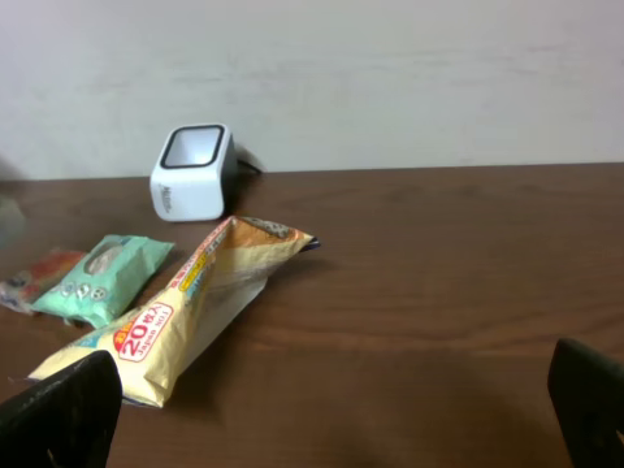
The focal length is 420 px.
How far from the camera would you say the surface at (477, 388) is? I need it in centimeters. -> About 27.9 centimeters
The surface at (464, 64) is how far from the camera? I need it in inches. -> About 20.6 inches
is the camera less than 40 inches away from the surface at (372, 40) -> Yes
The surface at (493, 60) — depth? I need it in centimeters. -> About 51.7 centimeters
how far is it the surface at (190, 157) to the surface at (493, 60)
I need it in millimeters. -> About 396 millimeters
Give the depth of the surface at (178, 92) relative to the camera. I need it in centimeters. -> About 59.8 centimeters
